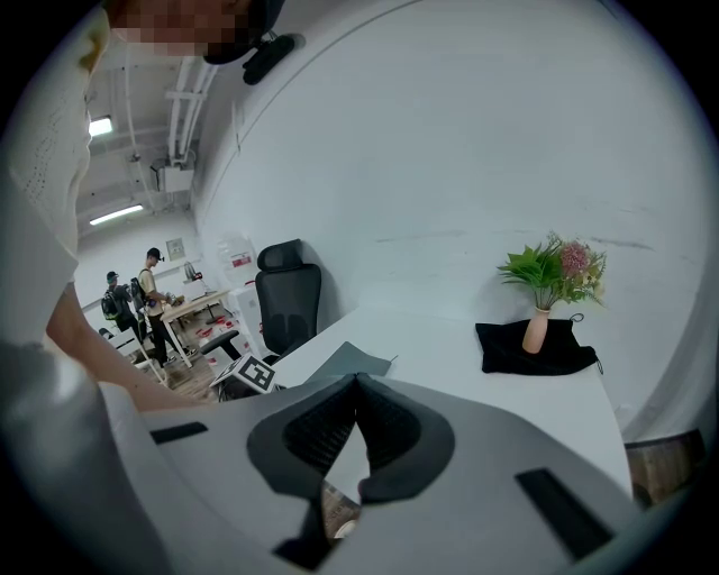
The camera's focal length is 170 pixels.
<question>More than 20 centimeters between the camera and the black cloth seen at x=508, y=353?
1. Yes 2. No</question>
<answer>1.</answer>
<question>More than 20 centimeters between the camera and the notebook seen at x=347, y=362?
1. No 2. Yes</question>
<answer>2.</answer>
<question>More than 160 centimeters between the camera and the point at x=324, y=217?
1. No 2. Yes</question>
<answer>1.</answer>
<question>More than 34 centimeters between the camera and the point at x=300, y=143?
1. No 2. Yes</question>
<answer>2.</answer>
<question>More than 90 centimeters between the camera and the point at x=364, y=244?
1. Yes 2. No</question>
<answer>2.</answer>
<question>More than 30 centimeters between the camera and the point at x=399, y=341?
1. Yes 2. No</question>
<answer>1.</answer>
